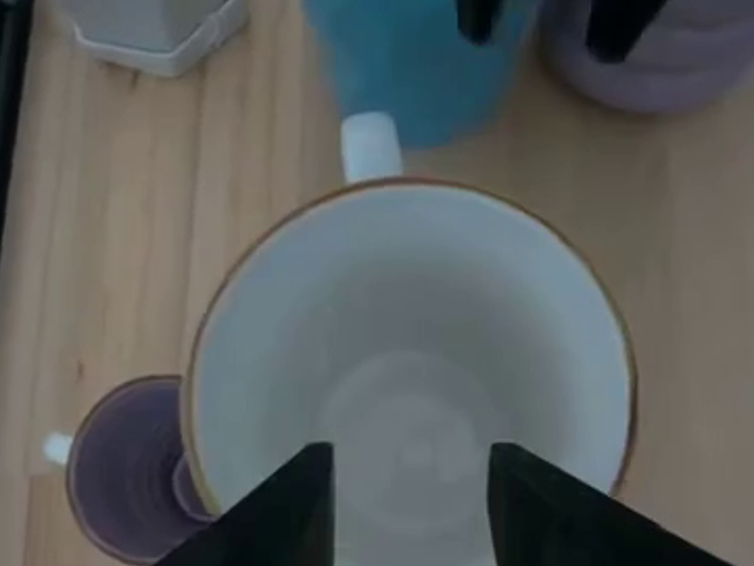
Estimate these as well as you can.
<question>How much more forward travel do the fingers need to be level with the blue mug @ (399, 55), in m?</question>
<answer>Around 0.147 m forward.</answer>
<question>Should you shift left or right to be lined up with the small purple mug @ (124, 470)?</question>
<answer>I'd say left.</answer>
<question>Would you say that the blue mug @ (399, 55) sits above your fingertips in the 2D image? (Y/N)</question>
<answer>Y.</answer>
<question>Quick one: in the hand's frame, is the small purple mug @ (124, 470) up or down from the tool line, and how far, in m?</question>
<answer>You'd move 0.111 m down.</answer>
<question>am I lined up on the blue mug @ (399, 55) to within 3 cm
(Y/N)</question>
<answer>N</answer>
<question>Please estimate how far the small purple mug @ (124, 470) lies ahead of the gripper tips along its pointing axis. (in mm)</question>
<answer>201 mm along the approach axis.</answer>
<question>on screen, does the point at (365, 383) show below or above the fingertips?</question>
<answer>The point at (365, 383) appears above the fingertips in the frame.</answer>
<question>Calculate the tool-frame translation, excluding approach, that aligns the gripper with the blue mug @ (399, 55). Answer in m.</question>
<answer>You'd move 0.002 m right and 0.074 m up.</answer>
